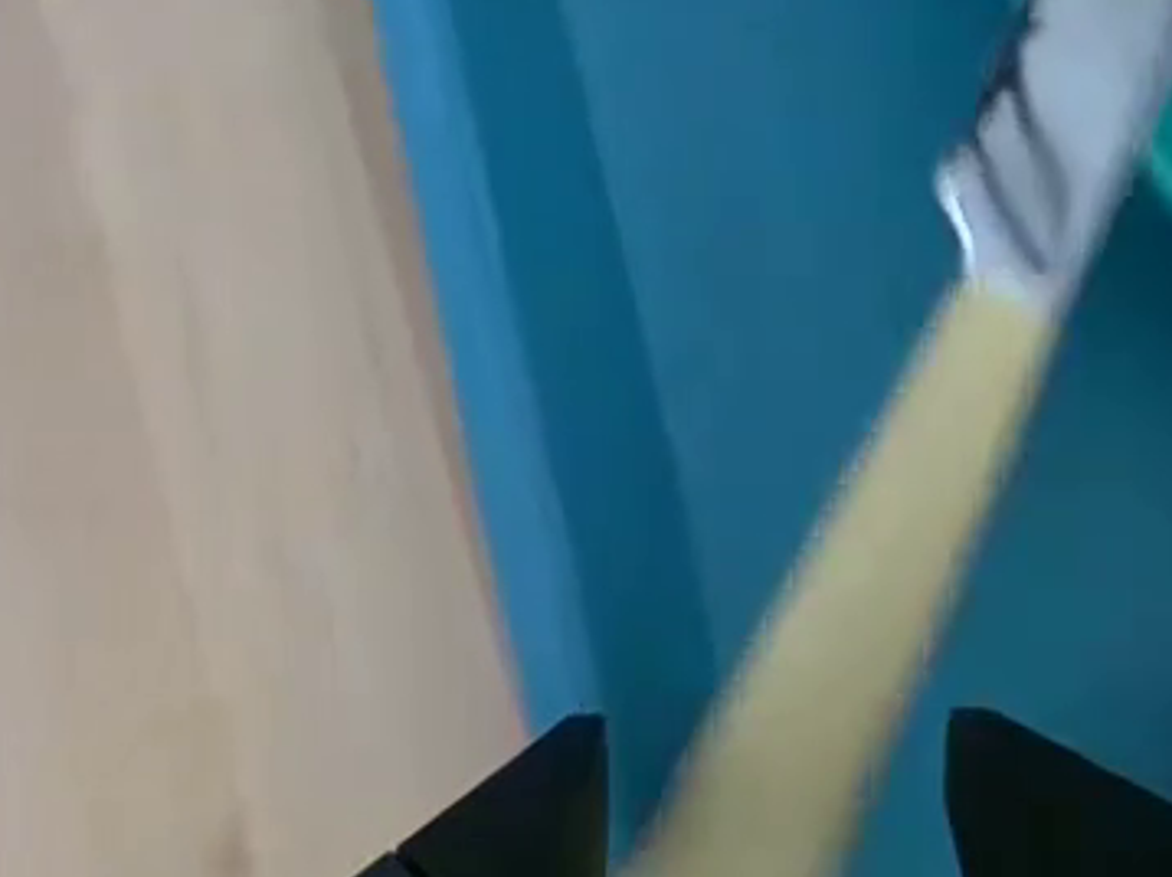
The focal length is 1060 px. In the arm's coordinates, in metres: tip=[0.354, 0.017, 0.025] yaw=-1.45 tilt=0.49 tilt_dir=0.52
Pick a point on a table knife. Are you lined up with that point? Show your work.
Table knife: pixel (875, 584)
Spot straight below the gripper: (767, 747)
Offset right in the image ~ 0.011 m
Offset up in the image ~ 0.017 m
Image right, in the arm's axes = (cos(yaw), sin(yaw)) = (cos(-1.45), sin(-1.45)) = (0.121, -0.993)
Image up, in the arm's axes = (-sin(yaw), cos(yaw)) = (0.993, 0.121)
Move = offset right * image right + offset up * image up = 0.011 * (0.121, -0.993) + 0.017 * (0.993, 0.121) = (0.018, -0.009) m
New position = tip + move = (0.354, 0.017) + (0.018, -0.009) = (0.372, 0.008) m
Distance to move = sqrt(0.018**2 + (-0.009)**2) = 0.02012 m
Lined up (within 0.02 m)? 0.02012 >= 0.02, so no
